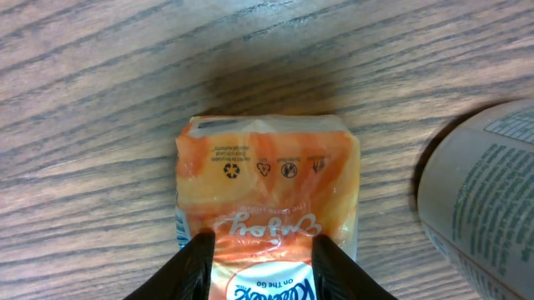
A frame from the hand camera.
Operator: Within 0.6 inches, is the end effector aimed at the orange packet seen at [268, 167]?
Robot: nope
